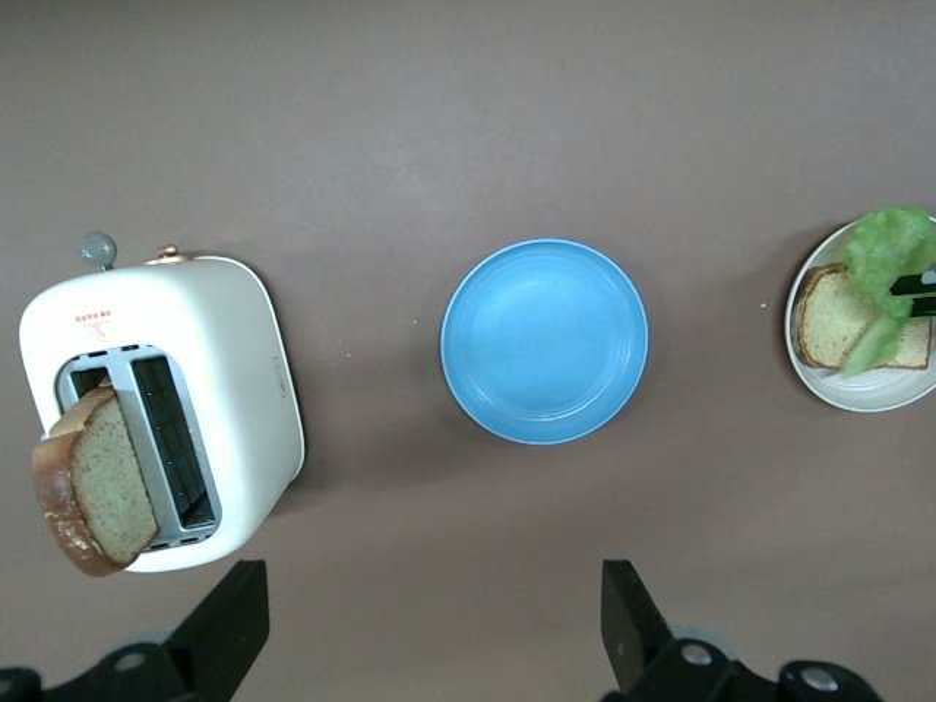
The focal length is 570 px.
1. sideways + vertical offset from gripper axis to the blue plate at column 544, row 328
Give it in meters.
Right 0.080m, then up 0.056m
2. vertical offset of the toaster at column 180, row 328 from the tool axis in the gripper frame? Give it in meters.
Up 0.062m
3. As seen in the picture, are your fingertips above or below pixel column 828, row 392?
Below
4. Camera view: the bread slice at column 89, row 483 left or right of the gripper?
Left
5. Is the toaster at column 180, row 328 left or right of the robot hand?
Left
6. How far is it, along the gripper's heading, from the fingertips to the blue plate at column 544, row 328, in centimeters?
Approximately 39.5cm
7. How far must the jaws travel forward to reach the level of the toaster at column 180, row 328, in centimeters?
Approximately 22.5cm
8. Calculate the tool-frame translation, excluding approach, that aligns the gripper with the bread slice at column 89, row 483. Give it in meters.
Left 0.223m, then down 0.030m
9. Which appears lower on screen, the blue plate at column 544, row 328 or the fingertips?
The fingertips
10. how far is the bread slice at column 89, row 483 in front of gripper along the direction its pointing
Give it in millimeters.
Approximately 176mm
